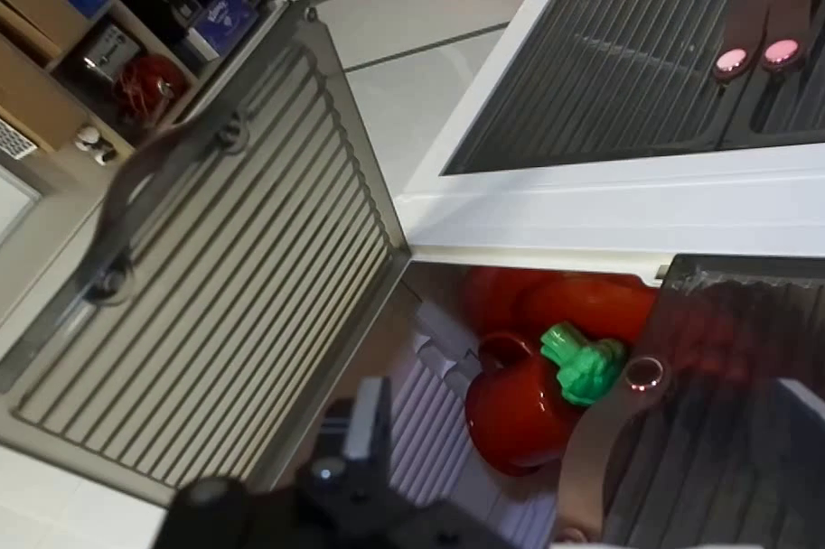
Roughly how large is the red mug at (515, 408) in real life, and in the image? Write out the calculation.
Actual size ≈ 10.8 cm
Edges: (480, 342), (545, 464)
Apparent size = sqrt((545 - 480)^2 + (464 - 342)^2) = 138 px
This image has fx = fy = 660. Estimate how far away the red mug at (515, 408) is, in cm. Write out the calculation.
Distance = focal length * actual size / apparent size = 660 * 10.8 / 138 = 51.7 cm
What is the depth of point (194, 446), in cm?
32.6
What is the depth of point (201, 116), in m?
0.263
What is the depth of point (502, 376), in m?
0.519
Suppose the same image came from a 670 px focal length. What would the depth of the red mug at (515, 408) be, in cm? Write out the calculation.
Distance = focal length * actual size / apparent size = 670 * 10.8 / 138 = 52.4 cm
